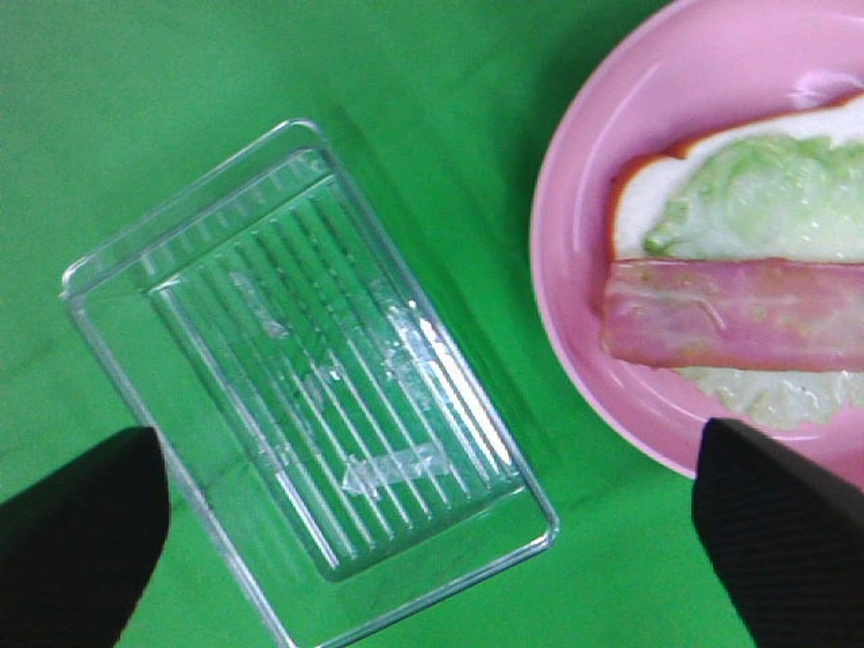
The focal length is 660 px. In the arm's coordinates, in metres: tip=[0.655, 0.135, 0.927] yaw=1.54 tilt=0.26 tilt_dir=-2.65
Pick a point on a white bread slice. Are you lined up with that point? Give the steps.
White bread slice: at (643, 195)
Where the gripper would land: (474, 307)
Offset right in the picture ≈ 0.067 m
Offset up in the picture ≈ 0.052 m
Picture right, in the arm's axes = (cos(yaw), sin(yaw)) = (cos(1.54), sin(1.54)) = (0.031, 1.000)
Picture up, in the arm's axes = (-sin(yaw), cos(yaw)) = (-1.000, 0.031)
Move = offset right * picture right + offset up * picture up = 0.067 * (0.031, 1.000) + 0.052 * (-1.000, 0.031) = (-0.050, 0.069) m
Goal = tip + move = (0.655, 0.135) + (-0.050, 0.069) = (0.605, 0.204) m
Length of the move = sqrt((-0.050)^2 + 0.069^2) = 0.085 m
Lined up (within 0.02 m)? 0.085 >= 0.02, so no
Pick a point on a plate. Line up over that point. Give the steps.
Plate: at (706, 66)
Where the gripper would land: (474, 307)
Offset right in the picture ≈ 0.091 m
Offset up in the picture ≈ 0.104 m
Picture right, in the arm's axes = (cos(yaw), sin(yaw)) = (cos(1.54), sin(1.54)) = (0.031, 1.000)
Picture up, in the arm's axes = (-sin(yaw), cos(yaw)) = (-1.000, 0.031)
Move = offset right * picture right + offset up * picture up = 0.091 * (0.031, 1.000) + 0.104 * (-1.000, 0.031) = (-0.101, 0.094) m
Goal = tip + move = (0.655, 0.135) + (-0.101, 0.094) = (0.554, 0.229) m
Length of the move = sqrt((-0.101)^2 + 0.094^2) = 0.138 m
Lined up before moving (within 0.02 m)? 0.138 >= 0.02, so no
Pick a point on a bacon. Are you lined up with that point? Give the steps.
Bacon: at (760, 313)
Where the gripper would land: (474, 307)
Offset right in the picture ≈ 0.115 m
Offset up in the picture ≈ 0.007 m
Picture right, in the arm's axes = (cos(yaw), sin(yaw)) = (cos(1.54), sin(1.54)) = (0.031, 1.000)
Picture up, in the arm's axes = (-sin(yaw), cos(yaw)) = (-1.000, 0.031)
Move = offset right * picture right + offset up * picture up = 0.115 * (0.031, 1.000) + 0.007 * (-1.000, 0.031) = (-0.003, 0.115) m
Goal = tip + move = (0.655, 0.135) + (-0.003, 0.115) = (0.652, 0.250) m
Length of the move = sqrt((-0.003)^2 + 0.115^2) = 0.115 m
Lined up (within 0.02 m)? 0.115 >= 0.02, so no
